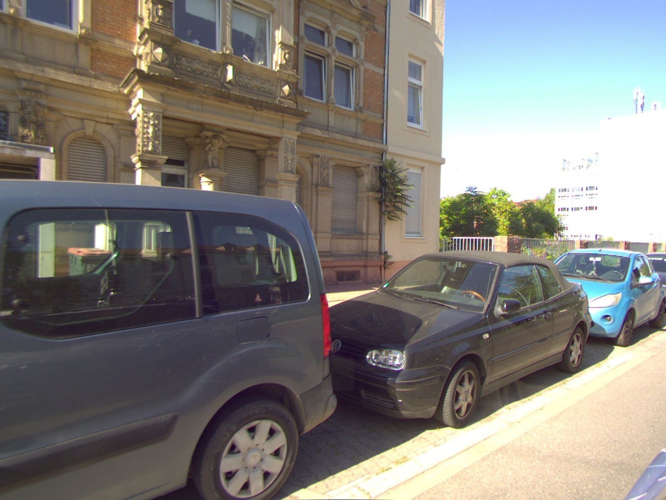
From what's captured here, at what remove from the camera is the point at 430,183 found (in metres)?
14.8

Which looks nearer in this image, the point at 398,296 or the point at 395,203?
the point at 398,296

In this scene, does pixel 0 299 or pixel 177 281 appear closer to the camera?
pixel 0 299

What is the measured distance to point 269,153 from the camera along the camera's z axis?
11053 mm

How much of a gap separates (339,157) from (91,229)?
1087 cm

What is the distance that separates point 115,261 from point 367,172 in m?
11.6

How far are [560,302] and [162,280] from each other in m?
4.39

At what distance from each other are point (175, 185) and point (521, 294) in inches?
140

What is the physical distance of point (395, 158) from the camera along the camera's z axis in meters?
13.6

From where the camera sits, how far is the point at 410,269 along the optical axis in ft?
15.8

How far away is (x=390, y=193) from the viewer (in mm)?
13460

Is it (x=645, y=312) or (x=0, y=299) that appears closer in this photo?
(x=0, y=299)

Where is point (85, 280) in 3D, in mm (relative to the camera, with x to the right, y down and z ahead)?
(-1120, 133, 1910)

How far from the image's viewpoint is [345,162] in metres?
12.9

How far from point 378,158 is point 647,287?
26.8 feet

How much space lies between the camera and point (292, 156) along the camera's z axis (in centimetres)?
1012

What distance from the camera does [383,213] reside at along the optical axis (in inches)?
525

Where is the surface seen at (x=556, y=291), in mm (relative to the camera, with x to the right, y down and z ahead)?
(2558, 453, 4655)

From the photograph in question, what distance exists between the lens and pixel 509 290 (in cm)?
419

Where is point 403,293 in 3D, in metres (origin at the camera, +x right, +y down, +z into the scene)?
(0.76, 0.45, 4.42)

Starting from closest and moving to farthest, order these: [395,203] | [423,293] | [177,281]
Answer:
[177,281] < [423,293] < [395,203]

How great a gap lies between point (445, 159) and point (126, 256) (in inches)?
570

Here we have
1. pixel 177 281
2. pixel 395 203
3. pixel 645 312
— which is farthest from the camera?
pixel 395 203
